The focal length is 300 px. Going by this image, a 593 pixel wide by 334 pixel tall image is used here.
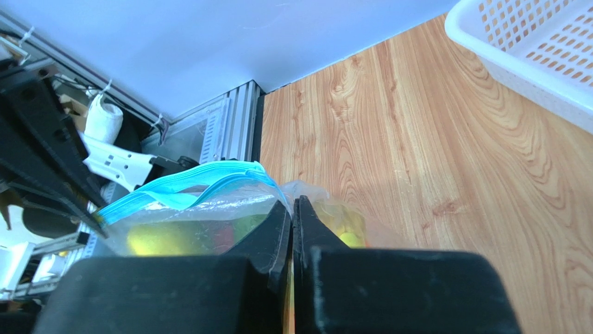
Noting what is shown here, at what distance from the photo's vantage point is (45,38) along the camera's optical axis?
601 millimetres

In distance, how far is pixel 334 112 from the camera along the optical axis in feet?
1.671

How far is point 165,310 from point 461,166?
1.286 ft

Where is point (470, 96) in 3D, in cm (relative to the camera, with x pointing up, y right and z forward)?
(9.2, 23.6, 39.1)

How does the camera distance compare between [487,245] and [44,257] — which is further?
[44,257]

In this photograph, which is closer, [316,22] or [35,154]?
[35,154]

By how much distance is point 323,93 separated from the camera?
21.50 inches

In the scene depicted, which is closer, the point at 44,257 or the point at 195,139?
the point at 195,139

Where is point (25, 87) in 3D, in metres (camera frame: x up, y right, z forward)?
(0.050, -0.172, 0.190)

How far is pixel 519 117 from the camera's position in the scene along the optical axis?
13.66 inches

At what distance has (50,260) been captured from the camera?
2.641ft

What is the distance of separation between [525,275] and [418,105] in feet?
0.798

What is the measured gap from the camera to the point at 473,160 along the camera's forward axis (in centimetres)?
35.3

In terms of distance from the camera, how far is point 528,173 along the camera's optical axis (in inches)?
12.45

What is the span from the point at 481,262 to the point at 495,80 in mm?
441

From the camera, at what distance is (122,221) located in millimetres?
225

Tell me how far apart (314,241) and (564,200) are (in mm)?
331
